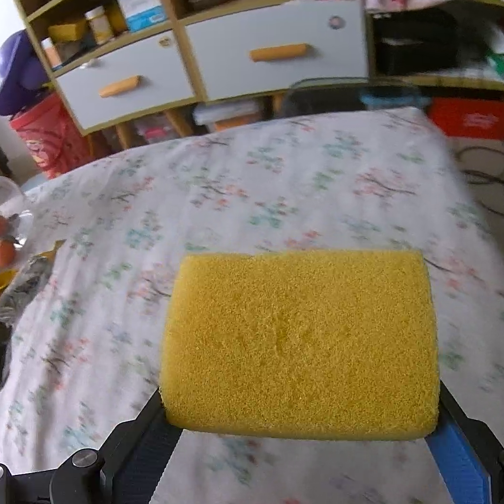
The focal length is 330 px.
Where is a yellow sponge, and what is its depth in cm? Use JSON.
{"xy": [300, 345], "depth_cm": 8.9}
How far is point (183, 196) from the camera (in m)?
0.29
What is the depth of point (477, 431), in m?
0.07
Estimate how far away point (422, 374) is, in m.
0.08
